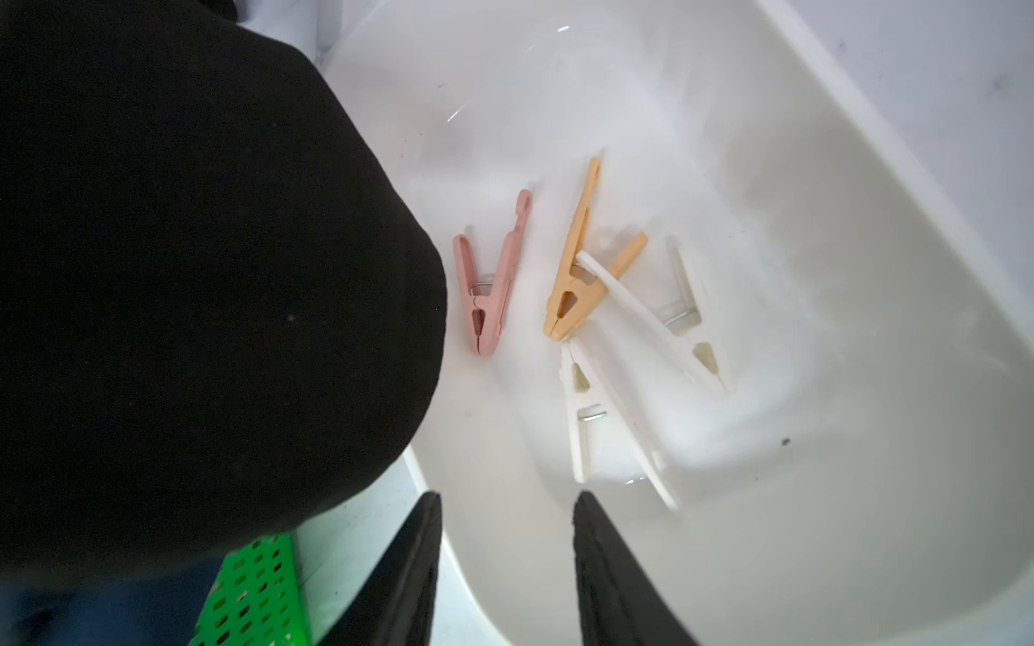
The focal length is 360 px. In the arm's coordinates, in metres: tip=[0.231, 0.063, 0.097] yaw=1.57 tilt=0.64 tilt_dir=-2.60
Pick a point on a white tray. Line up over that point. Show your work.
White tray: pixel (839, 281)
Spot straight below the gripper: (566, 440)
Error right in the picture ≈ 0.097 m
Error up in the picture ≈ 0.063 m
Picture right, in the arm's axes = (cos(yaw), sin(yaw)) = (cos(1.57), sin(1.57)) = (0.001, 1.000)
Picture up, in the arm's axes = (-sin(yaw), cos(yaw)) = (-1.000, 0.001)
Move = error right × picture right + error up × picture up = 0.097 × (0.001, 1.000) + 0.063 × (-1.000, 0.001) = (-0.063, 0.097) m
Target = tip + move = (0.231, 0.063) + (-0.063, 0.097) = (0.168, 0.160) m
Distance to move = √((-0.063)² + 0.097²) = 0.116 m
Lined up before the move (within 0.02 m)? 0.116 ≥ 0.02, so no
